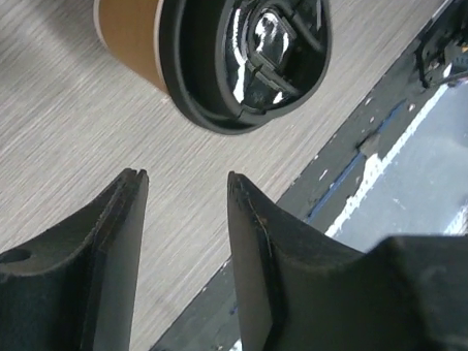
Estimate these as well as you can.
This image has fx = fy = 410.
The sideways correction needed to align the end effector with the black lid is 0.024 m right.
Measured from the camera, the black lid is 0.153 m away.
